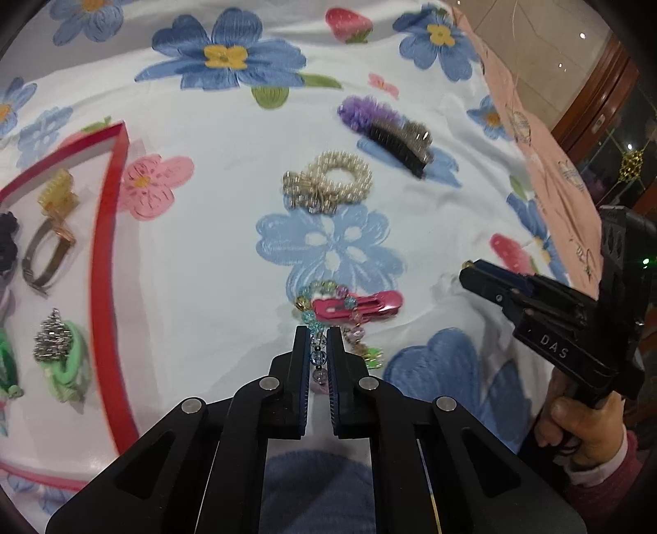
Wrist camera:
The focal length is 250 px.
From the viewpoint of this photo, the pink hair clip near (357, 306) is 6 inches away.
The z-distance from the camera to the flowered bedspread near (230, 254) is 6 inches.
The red tray near (108, 246) sits 5 inches from the camera.
The distance from the camera to the spot at pixel (195, 297) is 5 inches.
From the red tray near (108, 246) to the pink hair clip near (357, 306) it is 7 inches.
